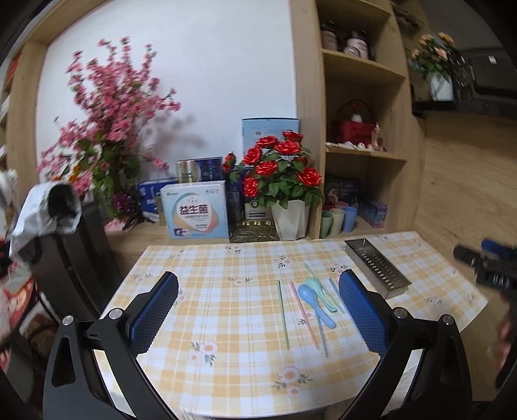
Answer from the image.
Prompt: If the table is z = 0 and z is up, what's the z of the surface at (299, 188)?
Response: Its height is 213 millimetres.

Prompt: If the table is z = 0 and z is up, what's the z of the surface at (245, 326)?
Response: Its height is 0 millimetres.

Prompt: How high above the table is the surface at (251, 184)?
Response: Its height is 221 millimetres.

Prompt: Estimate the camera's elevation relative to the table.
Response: The camera is at 378 millimetres.

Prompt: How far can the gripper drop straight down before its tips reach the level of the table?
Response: The drop is 297 millimetres.

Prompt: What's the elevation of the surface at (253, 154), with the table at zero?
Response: Its height is 325 millimetres.

